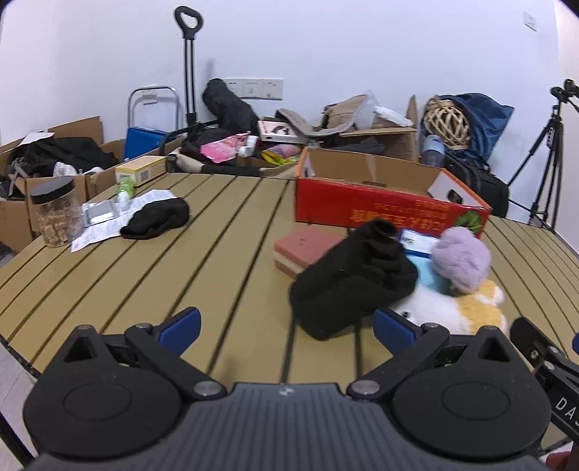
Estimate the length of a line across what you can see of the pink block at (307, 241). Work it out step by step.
Physical span ≈ 7.7 cm
Opposite edges: (275, 266), (325, 228)
Span in pixels = √((325 - 275)² + (266 - 228)²) = 63 px
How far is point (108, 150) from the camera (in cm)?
105.6
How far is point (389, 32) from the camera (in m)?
0.78
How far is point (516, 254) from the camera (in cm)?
37.4
